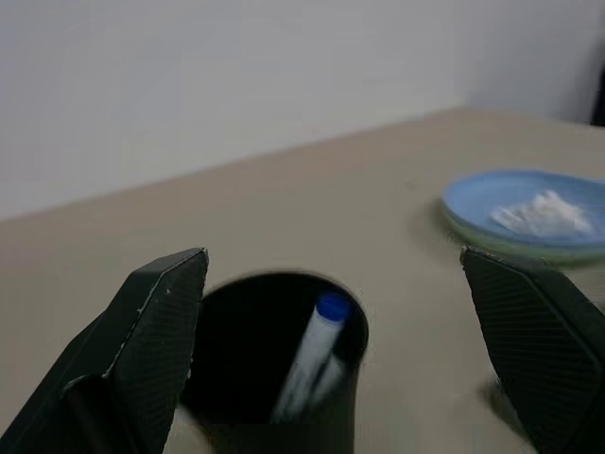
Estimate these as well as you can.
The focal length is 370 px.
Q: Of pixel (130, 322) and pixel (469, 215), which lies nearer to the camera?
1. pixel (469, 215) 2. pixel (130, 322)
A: 2.
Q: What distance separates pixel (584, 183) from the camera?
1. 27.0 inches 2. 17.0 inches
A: 2.
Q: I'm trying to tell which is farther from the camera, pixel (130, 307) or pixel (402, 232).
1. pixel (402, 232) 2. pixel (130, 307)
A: 1.
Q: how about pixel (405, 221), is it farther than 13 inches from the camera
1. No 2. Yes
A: 2.
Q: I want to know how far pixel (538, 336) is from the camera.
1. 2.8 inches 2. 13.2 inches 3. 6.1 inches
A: 1.
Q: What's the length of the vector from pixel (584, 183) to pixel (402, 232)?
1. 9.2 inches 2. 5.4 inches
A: 1.
